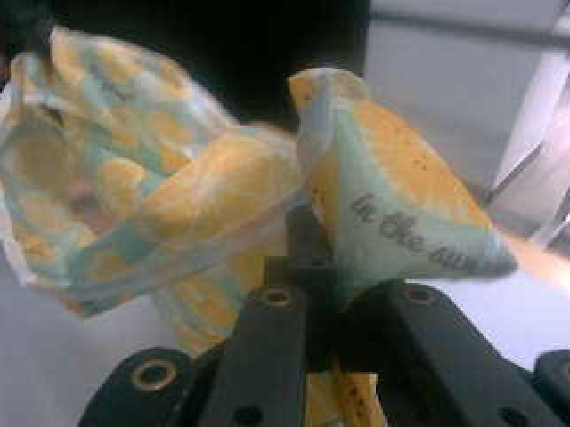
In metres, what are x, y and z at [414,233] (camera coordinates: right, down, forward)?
(0.026, 0.004, 0.079)

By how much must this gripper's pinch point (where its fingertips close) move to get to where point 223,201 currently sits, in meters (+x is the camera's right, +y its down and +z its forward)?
(-0.030, -0.010, 0.016)

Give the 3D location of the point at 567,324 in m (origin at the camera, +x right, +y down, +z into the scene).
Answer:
(0.280, 0.110, 0.378)

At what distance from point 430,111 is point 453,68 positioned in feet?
0.673

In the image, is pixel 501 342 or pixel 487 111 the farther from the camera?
pixel 487 111

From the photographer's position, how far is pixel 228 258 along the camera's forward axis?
0.142 m

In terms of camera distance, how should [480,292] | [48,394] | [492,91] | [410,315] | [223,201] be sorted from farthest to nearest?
[492,91]
[480,292]
[48,394]
[223,201]
[410,315]

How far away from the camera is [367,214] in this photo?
3.20 inches

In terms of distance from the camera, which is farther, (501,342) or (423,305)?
(501,342)

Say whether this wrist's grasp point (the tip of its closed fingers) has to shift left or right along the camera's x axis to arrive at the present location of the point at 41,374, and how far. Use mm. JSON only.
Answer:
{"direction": "left", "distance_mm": 214}

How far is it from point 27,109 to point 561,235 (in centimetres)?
183.5

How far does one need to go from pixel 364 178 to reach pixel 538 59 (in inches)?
67.03

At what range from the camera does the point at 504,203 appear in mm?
1692

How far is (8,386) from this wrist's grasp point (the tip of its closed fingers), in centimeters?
33.6

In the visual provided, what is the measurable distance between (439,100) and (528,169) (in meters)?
0.688

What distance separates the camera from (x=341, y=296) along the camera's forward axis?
83mm

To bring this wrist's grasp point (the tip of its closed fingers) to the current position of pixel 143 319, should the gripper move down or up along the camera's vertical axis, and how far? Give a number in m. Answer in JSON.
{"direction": "down", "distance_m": 0.097}

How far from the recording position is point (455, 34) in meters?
1.540

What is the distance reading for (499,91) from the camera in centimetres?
152.6

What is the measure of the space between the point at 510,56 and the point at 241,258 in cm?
169.0

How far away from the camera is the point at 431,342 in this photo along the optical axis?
5.9cm

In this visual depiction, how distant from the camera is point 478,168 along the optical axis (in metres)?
1.704

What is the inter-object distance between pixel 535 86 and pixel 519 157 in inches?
16.75

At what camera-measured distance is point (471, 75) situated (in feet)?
5.132

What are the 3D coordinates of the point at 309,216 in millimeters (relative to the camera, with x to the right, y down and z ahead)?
(7, 1, 106)

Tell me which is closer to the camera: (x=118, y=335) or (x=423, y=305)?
(x=423, y=305)

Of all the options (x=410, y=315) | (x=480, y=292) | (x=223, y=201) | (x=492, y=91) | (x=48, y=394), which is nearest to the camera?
(x=410, y=315)
